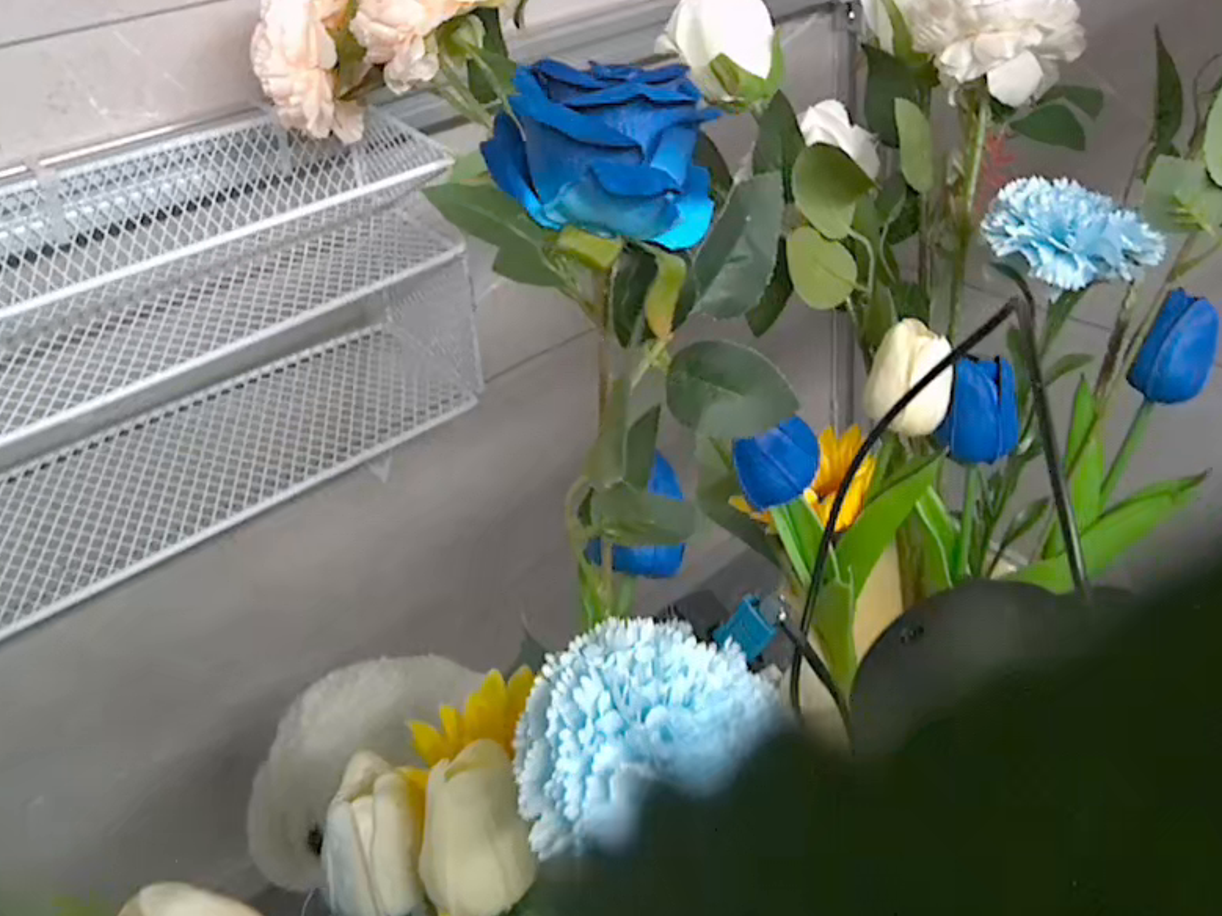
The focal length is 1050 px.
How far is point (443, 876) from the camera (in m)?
0.31
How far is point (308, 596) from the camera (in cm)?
66.4
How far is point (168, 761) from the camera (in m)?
0.63
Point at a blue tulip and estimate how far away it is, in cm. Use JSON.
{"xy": [1181, 342], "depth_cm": 43.4}
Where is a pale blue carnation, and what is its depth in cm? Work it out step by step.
Position in the image: (1056, 225)
Edge pixels: (999, 194), (1133, 275)
Apparent span = √((1133 - 999)² + (275 - 194)²) = 157 px
True span ≈ 6.0 cm
Distance from the camera = focal length × true span / apparent span = 1050 × 6.0 / 157 = 40.1 cm
